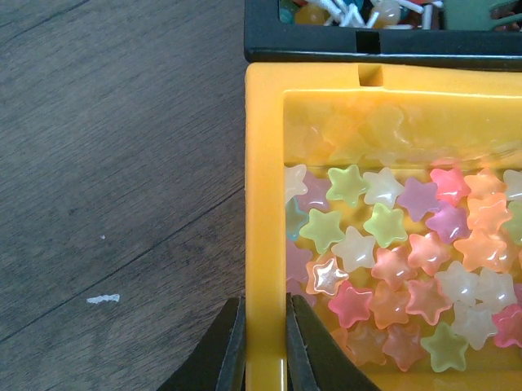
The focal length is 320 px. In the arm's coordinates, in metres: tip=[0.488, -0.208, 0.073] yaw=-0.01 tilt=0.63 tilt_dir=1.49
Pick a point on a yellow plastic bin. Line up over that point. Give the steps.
Yellow plastic bin: at (412, 118)
Going straight down, the gripper lands at: (266, 314)
Offset right in the picture ≈ 0.048 m
Offset up in the picture ≈ 0.061 m
Picture right, in the arm's axes = (cos(yaw), sin(yaw)) = (cos(-0.01), sin(-0.01)) = (1.000, -0.010)
Picture up, in the arm's axes = (-sin(yaw), cos(yaw)) = (0.010, 1.000)
Move = offset right · picture right + offset up · picture up = 0.048 · (1.000, -0.010) + 0.061 · (0.010, 1.000) = (0.049, 0.061) m
New position = tip + move = (0.488, -0.208) + (0.049, 0.061) = (0.537, -0.147) m
Distance to move = √(0.049² + 0.061²) = 0.078 m
Lined up before the move (within 0.02 m)? 0.078 ≥ 0.02, so no
